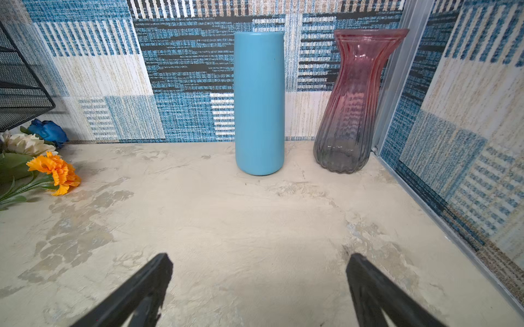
Prompt: Measured horizontally, which side edge of the photo is a longer distance from the marigold: left or right?
Response: Right.

Prompt: If the photo were rotated 90 degrees clockwise, would the marigold appear above or below the blue vase?
Response: Above.

